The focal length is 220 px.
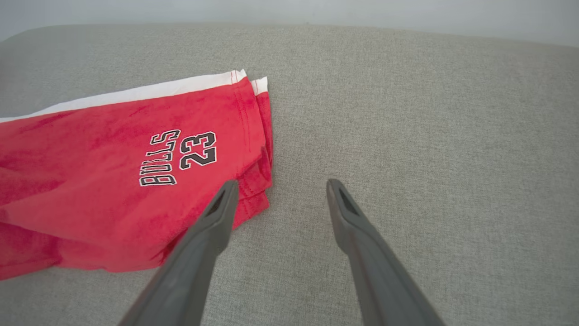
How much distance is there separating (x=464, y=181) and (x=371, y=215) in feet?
0.266

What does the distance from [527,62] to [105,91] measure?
0.472 meters

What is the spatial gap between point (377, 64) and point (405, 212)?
158 millimetres

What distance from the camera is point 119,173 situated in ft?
0.554

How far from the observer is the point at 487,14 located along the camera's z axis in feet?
1.101

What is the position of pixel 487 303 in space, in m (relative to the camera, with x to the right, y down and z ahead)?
(0.132, 0.094, 0.138)

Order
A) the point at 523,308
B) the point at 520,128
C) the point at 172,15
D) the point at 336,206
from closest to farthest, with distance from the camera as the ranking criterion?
1. the point at 336,206
2. the point at 523,308
3. the point at 520,128
4. the point at 172,15

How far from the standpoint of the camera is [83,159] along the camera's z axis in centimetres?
18.2

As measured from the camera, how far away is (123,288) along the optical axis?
16.2cm

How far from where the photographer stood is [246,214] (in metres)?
0.169

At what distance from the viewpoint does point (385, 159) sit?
18.3 cm

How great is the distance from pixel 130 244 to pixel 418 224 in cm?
19.9

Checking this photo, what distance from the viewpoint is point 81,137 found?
187 millimetres

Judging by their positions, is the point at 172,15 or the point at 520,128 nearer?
the point at 520,128

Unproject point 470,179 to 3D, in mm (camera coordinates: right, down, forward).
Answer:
(145, 15, 171)

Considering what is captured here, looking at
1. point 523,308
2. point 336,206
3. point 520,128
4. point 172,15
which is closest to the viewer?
point 336,206

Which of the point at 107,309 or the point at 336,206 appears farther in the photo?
the point at 107,309

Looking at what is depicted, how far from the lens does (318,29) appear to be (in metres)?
0.281

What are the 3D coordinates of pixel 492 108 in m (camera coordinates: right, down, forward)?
(0.191, -0.049, 0.199)

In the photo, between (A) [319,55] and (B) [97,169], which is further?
(A) [319,55]

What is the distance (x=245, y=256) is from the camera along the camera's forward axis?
0.162 m

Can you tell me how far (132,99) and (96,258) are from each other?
14.3 centimetres

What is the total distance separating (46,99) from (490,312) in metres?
0.477
